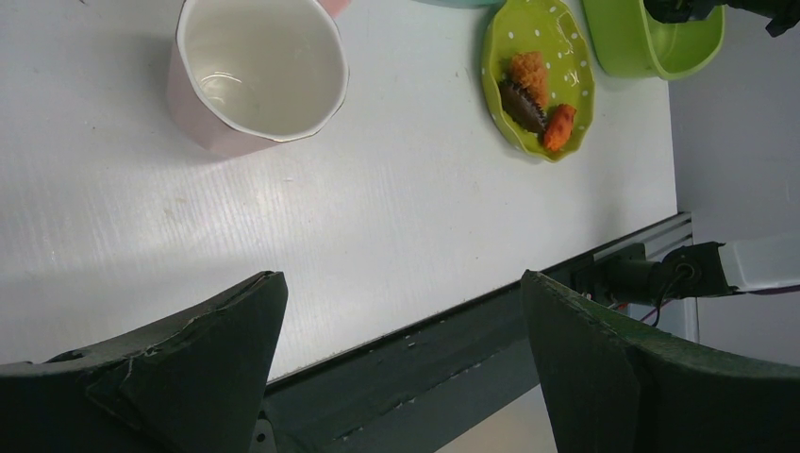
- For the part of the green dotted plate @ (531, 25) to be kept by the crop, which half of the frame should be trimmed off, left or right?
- left
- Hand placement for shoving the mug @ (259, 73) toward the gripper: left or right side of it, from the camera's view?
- left
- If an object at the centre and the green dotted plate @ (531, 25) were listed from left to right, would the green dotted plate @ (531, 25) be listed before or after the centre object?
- after
